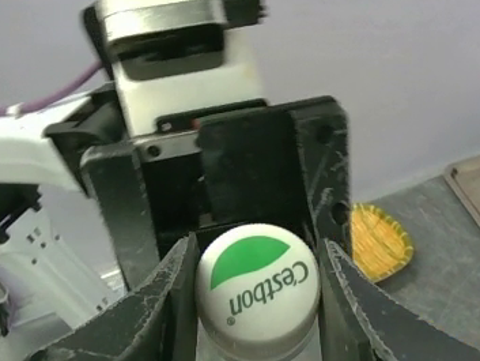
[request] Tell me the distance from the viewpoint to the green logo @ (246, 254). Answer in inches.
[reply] 5.3
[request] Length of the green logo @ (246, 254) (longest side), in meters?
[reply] 0.019
